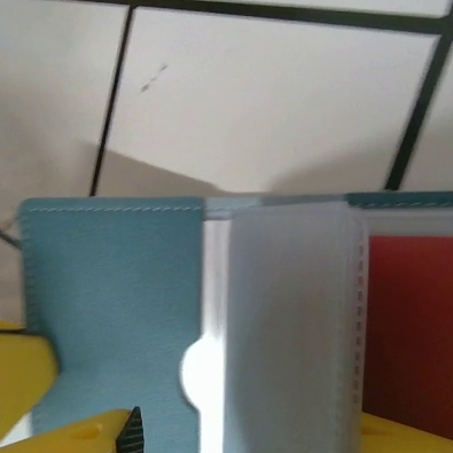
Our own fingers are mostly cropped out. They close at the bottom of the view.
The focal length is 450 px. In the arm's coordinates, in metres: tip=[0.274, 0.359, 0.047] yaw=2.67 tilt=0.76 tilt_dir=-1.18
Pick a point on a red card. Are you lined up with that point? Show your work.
Red card: pixel (422, 328)
Going straight down, the gripper lands at: (299, 391)
Error right in the image ≈ 0.034 m
Error up in the image ≈ 0.021 m
Image right, in the arm's axes = (cos(yaw), sin(yaw)) = (cos(2.67), sin(2.67)) = (-0.891, 0.454)
Image up, in the arm's axes = (-sin(yaw), cos(yaw)) = (-0.454, -0.891)
Move = error right · image right + error up · image up = 0.034 · (-0.891, 0.454) + 0.021 · (-0.454, -0.891) = (-0.040, -0.003) m
New position = tip + move = (0.274, 0.359) + (-0.040, -0.003) = (0.234, 0.356) m
Distance to move = √((-0.040)² + (-0.003)²) = 0.040 m
Lined up (within 0.02 m)? 0.040 ≥ 0.02, so no
